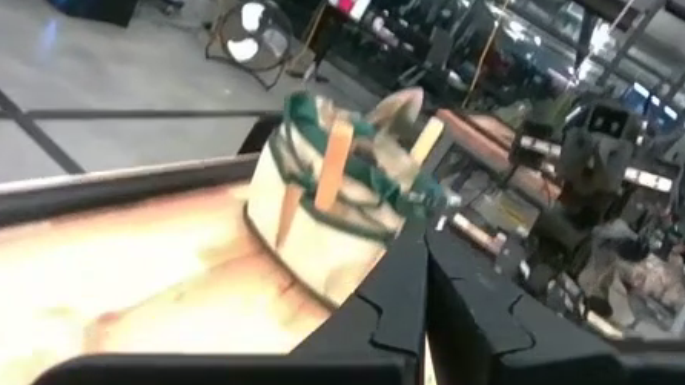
How much is the distance from point (254, 78) to point (386, 26)? [cm] A rough figure will do. -> 124 cm
Is the separation between point (254, 78) and the camera under 600 cm? (Y/N) -> Y
distance from camera to point (340, 318)? [cm] A rough figure will do. -> 7 cm
So how far away from us is point (633, 184) in this picture? [cm] A rough figure will do. -> 66 cm
Depth to point (622, 111), please. [cm] A rough figure will do. -> 63 cm
